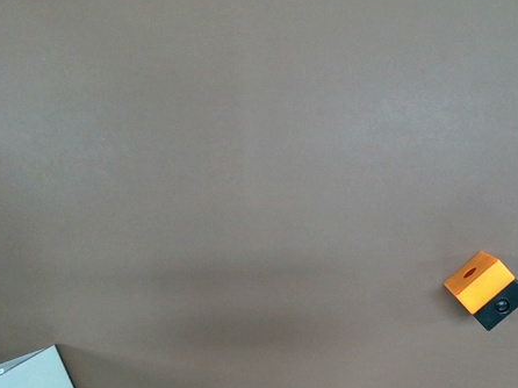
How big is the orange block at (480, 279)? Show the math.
Physical span ≈ 7.1 cm
Opposite edges: (458, 299), (501, 262)
Apparent span = √((501 - 458)² + (299 - 262)²) = 57 px
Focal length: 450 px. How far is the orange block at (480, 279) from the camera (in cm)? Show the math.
Depth = focal length · physical span / apparent span = 450 · 7.1 / 57 = 56.1 cm
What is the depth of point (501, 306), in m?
0.574
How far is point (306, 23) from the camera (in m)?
0.591
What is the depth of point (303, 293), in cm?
65.2
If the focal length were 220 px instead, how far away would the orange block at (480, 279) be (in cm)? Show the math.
Depth = focal length · physical span / apparent span = 220 · 7.1 / 57 = 27.4 cm
